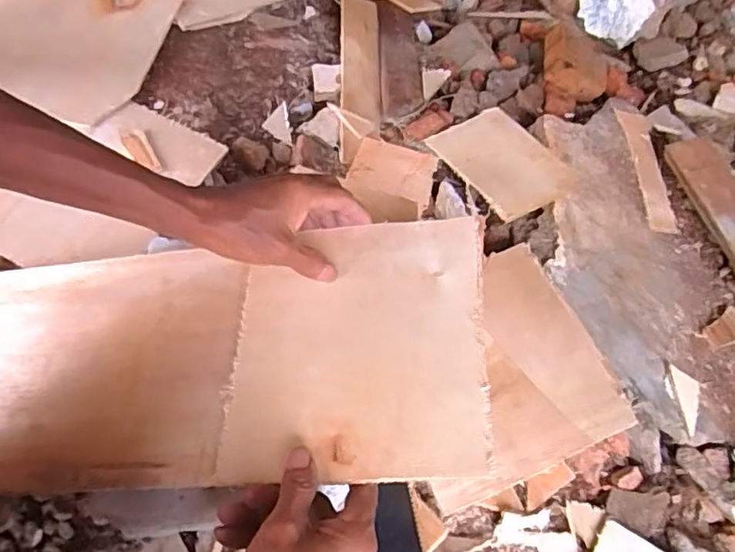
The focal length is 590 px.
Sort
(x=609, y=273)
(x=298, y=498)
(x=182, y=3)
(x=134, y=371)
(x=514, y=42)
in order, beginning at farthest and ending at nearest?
(x=514, y=42) → (x=182, y=3) → (x=609, y=273) → (x=134, y=371) → (x=298, y=498)

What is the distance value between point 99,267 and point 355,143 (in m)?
0.340

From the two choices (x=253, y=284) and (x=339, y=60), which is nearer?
(x=253, y=284)

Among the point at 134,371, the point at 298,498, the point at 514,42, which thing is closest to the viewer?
the point at 298,498

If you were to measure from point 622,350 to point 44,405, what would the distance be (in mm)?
530

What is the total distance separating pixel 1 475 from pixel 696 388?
2.044 ft

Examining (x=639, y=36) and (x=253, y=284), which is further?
(x=639, y=36)

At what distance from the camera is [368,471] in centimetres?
39.6

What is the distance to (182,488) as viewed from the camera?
1.408ft

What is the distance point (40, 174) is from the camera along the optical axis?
0.367 m

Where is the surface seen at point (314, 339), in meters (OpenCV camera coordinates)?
(-0.040, 0.049, 0.455)

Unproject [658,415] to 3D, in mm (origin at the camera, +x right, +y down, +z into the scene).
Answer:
(278, 134, 567)

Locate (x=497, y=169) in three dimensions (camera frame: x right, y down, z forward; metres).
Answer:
(0.154, -0.126, 0.706)

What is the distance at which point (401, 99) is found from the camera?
2.447ft

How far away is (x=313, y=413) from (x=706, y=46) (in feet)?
2.947

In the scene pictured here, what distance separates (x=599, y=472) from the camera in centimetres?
54.5

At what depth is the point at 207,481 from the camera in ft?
1.387

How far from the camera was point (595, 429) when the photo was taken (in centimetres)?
51.9

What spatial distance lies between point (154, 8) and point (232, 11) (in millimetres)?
97

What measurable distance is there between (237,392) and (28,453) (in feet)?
0.595

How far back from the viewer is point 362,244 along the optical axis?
0.500m

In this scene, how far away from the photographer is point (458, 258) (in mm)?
466

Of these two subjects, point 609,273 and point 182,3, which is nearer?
point 609,273
